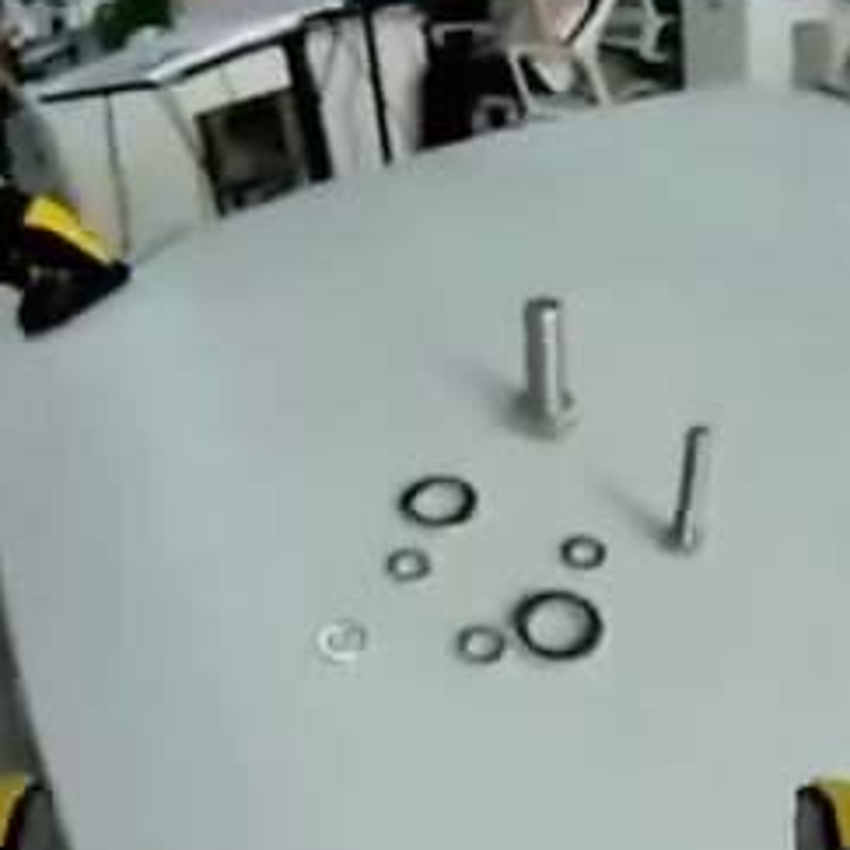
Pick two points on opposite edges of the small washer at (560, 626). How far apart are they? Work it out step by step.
Physical size: about 3.4 cm
Endpoints: (515, 626), (603, 626)
Size in pixels = 603 - 515 = 88 px
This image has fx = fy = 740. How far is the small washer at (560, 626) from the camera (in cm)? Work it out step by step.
Distance = focal length * physical size / size in pixels = 740 * 3.4 / 88 = 28.6 cm
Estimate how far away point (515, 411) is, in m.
0.38
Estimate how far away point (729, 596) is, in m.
0.27
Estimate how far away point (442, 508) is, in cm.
33.5
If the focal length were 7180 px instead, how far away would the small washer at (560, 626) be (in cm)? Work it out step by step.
Distance = focal length * physical size / size in pixels = 7180 * 3.4 / 88 = 277.4 cm
